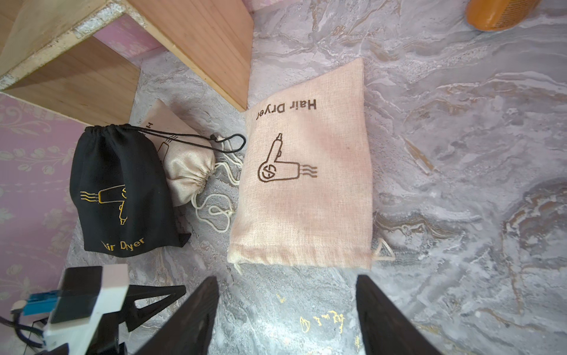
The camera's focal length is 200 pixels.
> If the arm carries something sideways from the beige pouch seen at <304, 218> to the black pouch seen at <121, 196>, which direction does it move across the picture, left or right?
Left
> If you tore the picture into two strips with a vertical tear separating the beige pouch seen at <304, 218> from the black pouch seen at <121, 196>, which strip would the beige pouch seen at <304, 218> be on, the right or left strip?
Right
